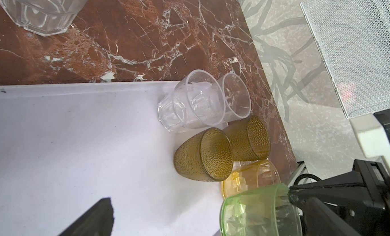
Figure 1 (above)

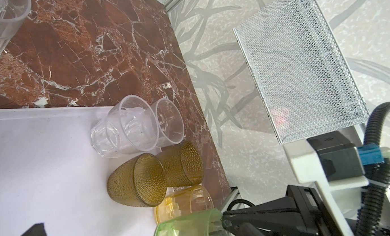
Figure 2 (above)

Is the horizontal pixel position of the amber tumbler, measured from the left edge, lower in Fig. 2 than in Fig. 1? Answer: Yes
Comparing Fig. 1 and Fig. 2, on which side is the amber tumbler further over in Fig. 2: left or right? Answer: Left
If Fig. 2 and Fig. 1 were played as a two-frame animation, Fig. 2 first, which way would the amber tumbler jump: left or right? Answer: Right
